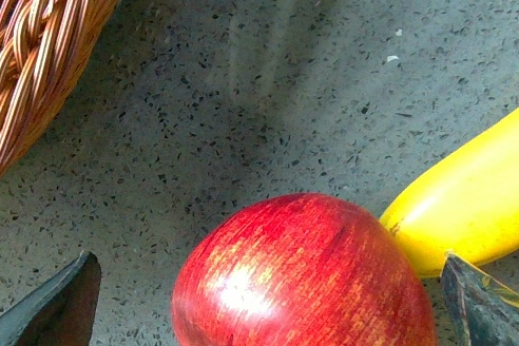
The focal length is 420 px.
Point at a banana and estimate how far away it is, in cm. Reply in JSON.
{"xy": [493, 196], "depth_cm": 13.2}
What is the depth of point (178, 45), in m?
0.180
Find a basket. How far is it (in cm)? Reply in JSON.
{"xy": [2, 3], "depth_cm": 16.5}
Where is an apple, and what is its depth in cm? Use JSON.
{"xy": [303, 310], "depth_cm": 9.4}
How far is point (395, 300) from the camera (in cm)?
10.0
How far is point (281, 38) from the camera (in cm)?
17.8
